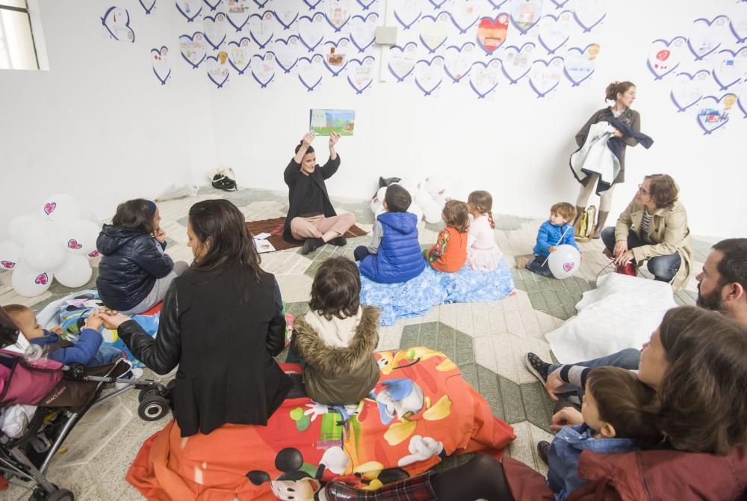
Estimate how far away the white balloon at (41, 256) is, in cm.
285.4
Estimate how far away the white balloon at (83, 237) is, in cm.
309.8
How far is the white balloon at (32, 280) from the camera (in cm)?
293.6
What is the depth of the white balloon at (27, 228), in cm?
289.8
